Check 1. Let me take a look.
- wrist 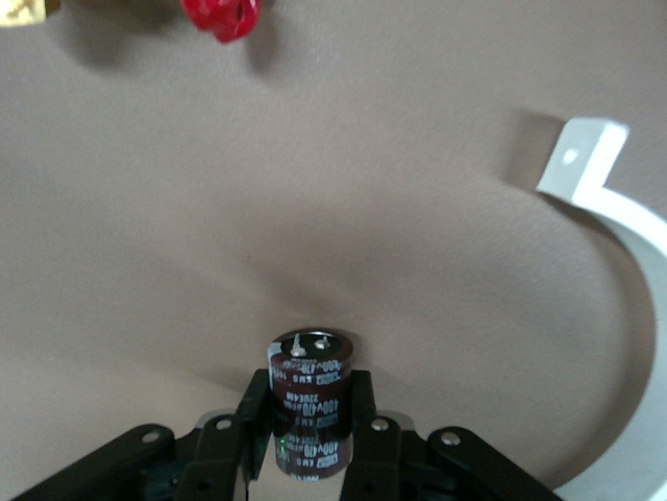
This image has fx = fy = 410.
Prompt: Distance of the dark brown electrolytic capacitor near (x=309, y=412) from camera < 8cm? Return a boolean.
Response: False

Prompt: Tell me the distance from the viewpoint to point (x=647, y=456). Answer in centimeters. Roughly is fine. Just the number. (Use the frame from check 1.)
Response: 16

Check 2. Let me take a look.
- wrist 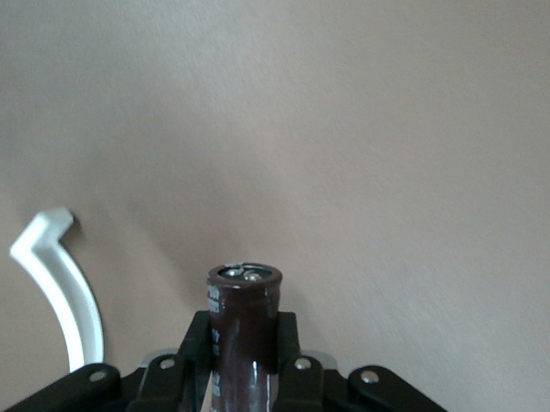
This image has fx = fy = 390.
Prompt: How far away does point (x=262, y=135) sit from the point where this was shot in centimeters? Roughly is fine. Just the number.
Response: 21

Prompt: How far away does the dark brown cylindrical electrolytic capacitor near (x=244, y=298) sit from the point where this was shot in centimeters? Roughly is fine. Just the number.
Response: 14

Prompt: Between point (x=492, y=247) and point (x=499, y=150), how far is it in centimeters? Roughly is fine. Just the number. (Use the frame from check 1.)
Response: 4

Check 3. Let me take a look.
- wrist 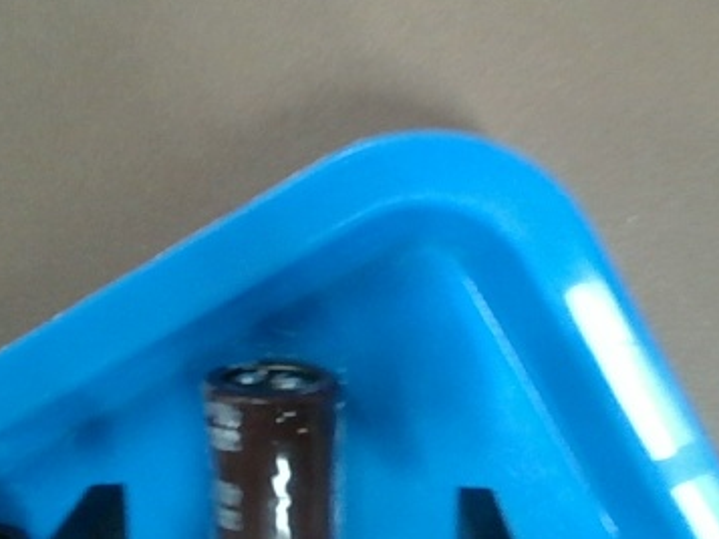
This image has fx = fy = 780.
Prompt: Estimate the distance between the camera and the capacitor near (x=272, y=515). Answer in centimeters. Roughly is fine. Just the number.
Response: 16

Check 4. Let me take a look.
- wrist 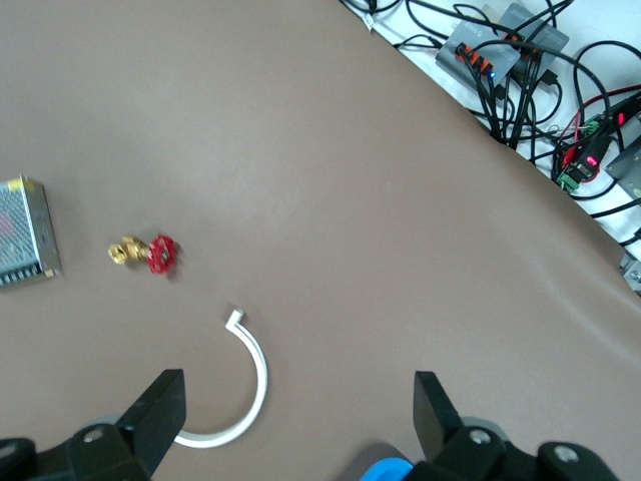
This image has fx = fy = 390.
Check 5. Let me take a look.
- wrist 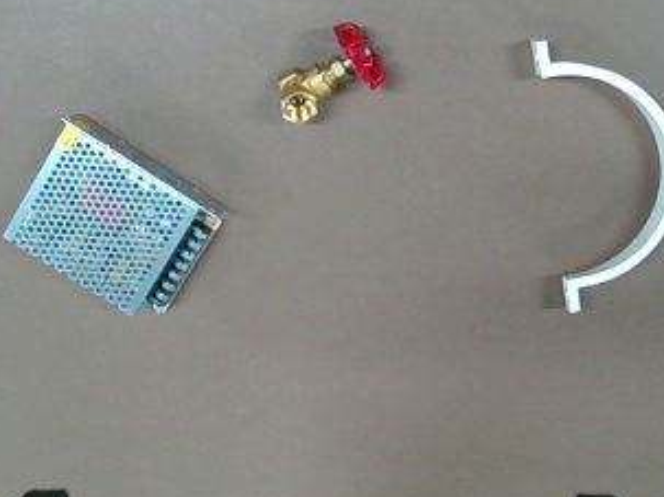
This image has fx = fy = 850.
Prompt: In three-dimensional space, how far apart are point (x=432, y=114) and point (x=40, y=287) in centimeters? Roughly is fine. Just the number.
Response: 33

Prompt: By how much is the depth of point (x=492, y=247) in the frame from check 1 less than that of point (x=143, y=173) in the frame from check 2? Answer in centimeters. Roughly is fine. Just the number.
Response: 6

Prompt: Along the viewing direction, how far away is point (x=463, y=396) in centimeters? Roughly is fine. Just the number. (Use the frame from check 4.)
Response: 51

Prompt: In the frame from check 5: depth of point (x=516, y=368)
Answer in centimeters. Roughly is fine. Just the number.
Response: 65

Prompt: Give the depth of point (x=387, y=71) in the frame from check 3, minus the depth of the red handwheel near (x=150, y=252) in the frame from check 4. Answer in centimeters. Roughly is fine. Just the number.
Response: -31

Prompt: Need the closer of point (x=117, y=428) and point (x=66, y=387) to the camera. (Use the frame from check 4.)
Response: point (x=117, y=428)

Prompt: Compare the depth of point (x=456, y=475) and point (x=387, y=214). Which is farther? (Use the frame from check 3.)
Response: point (x=456, y=475)

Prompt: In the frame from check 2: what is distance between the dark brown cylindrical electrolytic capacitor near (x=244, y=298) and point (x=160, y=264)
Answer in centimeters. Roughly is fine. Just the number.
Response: 9

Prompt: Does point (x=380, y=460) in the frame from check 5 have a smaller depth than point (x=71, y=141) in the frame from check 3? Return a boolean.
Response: False

